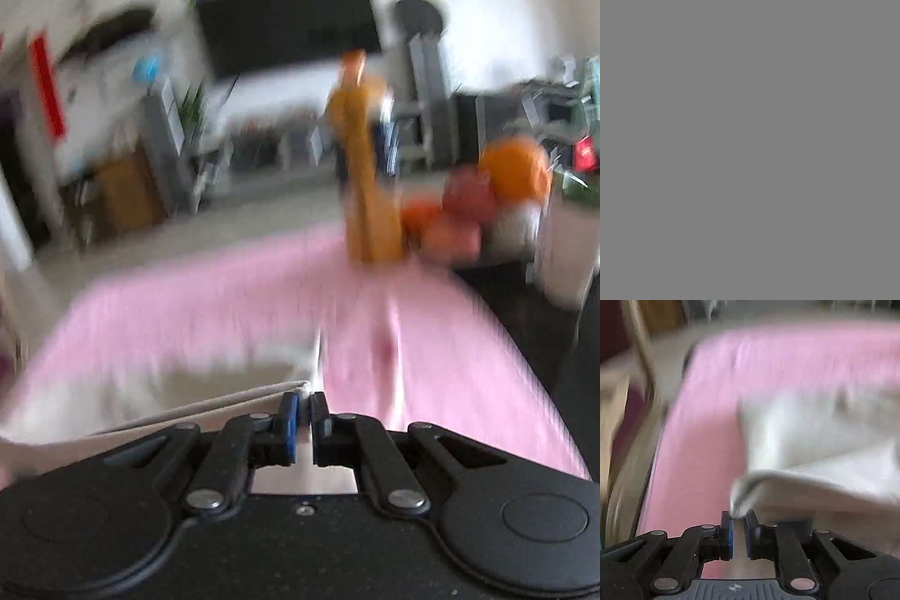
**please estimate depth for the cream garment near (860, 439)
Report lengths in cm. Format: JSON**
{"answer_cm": 26.9}

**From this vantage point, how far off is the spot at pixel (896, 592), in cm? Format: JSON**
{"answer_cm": 4.9}

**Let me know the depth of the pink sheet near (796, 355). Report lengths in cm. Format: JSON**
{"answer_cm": 46.5}

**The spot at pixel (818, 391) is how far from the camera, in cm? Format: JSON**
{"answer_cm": 36.4}

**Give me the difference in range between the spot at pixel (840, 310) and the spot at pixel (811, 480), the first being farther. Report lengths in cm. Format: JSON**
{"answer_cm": 170.6}

